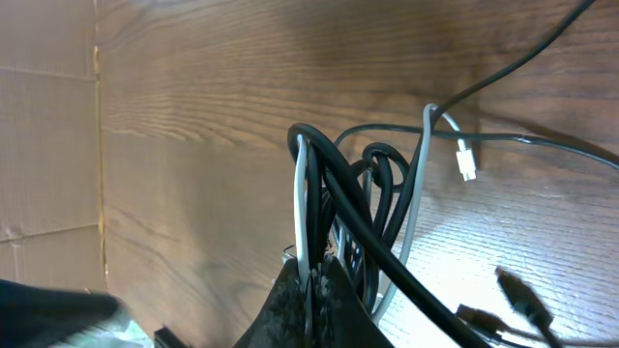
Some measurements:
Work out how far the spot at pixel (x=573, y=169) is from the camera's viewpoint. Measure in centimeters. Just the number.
19.8
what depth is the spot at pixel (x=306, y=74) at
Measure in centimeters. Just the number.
33.9
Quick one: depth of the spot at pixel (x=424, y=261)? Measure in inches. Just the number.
10.5
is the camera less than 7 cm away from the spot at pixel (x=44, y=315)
No
